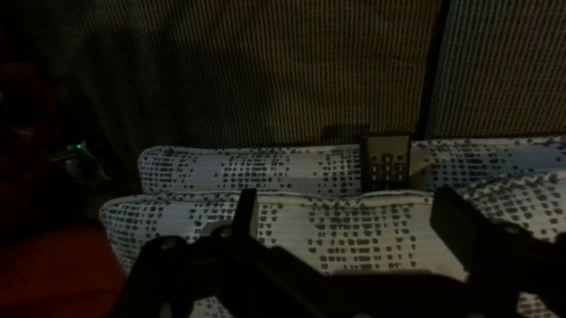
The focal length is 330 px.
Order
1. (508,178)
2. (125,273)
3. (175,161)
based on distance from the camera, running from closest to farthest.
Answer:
(508,178) → (125,273) → (175,161)

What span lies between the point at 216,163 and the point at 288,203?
0.13m

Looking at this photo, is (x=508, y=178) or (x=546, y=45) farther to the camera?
(x=546, y=45)

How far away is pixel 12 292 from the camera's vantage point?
0.42m

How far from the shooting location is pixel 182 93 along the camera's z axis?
1.361 ft

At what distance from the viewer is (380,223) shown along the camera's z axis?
0.28m

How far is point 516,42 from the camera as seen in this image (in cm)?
30.6

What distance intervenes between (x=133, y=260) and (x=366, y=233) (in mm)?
233

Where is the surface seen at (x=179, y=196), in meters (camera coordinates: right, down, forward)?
(-0.104, 0.037, 0.327)

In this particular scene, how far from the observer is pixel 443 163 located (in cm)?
33.6

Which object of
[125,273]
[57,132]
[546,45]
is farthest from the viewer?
[57,132]

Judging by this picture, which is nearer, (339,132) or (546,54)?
(546,54)

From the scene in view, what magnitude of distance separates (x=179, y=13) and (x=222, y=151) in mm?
164

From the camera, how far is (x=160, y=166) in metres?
0.40

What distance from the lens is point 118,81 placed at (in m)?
0.42

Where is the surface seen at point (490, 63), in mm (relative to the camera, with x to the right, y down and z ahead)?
(203, -94, 319)

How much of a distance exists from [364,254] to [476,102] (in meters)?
0.20

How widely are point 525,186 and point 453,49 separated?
15.0 cm

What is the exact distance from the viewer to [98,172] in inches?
18.33

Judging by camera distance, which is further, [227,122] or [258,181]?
[227,122]

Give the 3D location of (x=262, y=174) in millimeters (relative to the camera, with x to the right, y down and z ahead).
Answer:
(-24, 18, 376)

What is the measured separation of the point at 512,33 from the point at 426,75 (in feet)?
0.29

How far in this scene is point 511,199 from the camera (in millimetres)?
258
